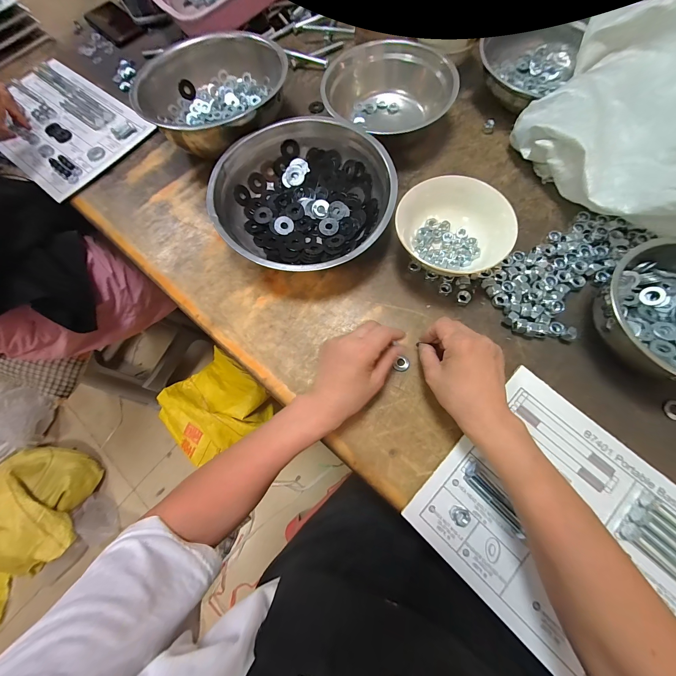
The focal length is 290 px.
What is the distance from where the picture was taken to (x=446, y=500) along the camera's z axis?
0.31 meters

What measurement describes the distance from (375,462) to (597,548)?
198 mm

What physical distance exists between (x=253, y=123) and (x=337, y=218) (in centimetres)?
22.5

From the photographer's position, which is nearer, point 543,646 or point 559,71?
point 543,646

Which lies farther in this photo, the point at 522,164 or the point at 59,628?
the point at 522,164

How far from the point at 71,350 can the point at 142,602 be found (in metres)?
0.69

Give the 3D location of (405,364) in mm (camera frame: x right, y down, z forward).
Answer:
(88, 34, 373)

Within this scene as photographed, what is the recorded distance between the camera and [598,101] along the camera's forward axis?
39.1 centimetres

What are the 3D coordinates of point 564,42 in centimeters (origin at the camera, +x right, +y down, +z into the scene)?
(40.2, -52.4, 50.8)

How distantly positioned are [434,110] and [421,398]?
47.7cm

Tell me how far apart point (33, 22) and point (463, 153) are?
1.09 m

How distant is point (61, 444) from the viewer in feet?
3.70

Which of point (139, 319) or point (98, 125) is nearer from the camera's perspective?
point (98, 125)

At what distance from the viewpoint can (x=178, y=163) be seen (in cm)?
52.9

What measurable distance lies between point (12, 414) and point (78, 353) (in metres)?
0.72

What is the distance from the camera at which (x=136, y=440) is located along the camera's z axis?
1166mm

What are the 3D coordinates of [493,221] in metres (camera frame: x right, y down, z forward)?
(0.203, -0.152, 0.375)

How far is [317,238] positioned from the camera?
44.3 centimetres

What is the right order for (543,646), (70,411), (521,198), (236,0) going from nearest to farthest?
(543,646), (521,198), (236,0), (70,411)

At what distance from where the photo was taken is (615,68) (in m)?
0.45

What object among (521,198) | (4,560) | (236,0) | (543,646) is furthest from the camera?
(4,560)

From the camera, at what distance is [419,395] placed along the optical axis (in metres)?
0.37

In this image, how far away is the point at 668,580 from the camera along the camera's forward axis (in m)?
0.28
